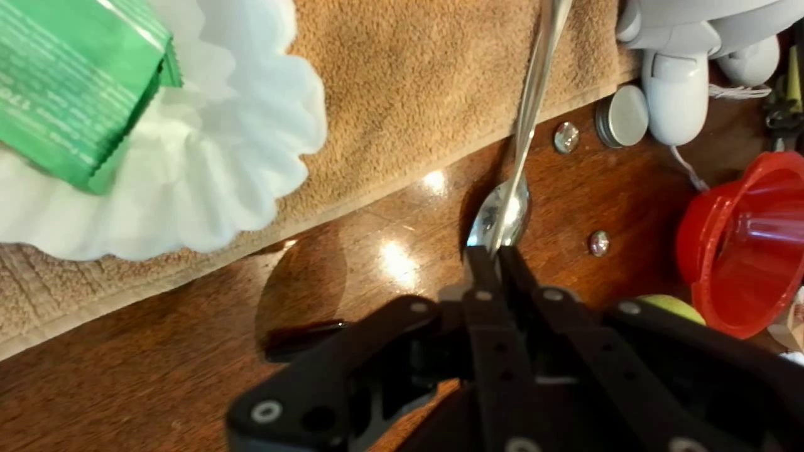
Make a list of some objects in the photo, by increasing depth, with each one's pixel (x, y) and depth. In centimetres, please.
- green packet: [76, 76]; 15.0 cm
- white scalloped bowl: [209, 161]; 18.5 cm
- tan towel: [414, 88]; 24.4 cm
- white plastic device: [678, 38]; 28.3 cm
- red plastic funnel: [740, 244]; 39.4 cm

